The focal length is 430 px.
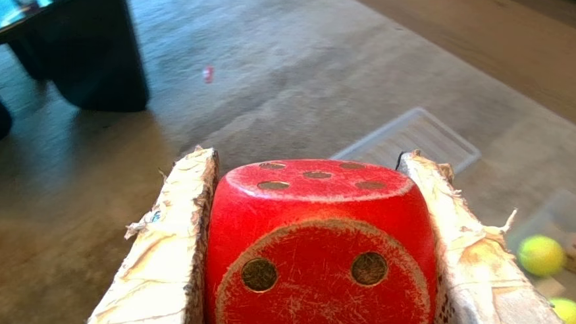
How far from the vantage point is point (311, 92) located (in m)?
1.097

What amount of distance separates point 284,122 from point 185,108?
0.868ft

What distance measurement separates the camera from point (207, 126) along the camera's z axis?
1049 mm

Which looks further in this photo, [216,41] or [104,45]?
[216,41]

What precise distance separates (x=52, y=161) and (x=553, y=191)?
1.120 m

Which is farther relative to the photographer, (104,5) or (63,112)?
(63,112)

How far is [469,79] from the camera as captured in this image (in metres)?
1.087

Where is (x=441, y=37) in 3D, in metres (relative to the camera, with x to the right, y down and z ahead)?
(0.419, -0.339, 1.206)

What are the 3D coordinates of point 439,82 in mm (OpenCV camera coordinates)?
(375, -195, 1085)

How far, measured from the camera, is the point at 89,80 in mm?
1029

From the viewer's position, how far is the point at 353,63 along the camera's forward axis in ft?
3.807

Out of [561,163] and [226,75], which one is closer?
[561,163]

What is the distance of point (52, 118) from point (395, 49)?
37.06 inches

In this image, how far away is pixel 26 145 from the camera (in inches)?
41.69

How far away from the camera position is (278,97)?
1.096 metres

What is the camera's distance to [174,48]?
4.168 ft

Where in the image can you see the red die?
[320, 278]

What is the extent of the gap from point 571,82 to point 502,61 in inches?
6.46
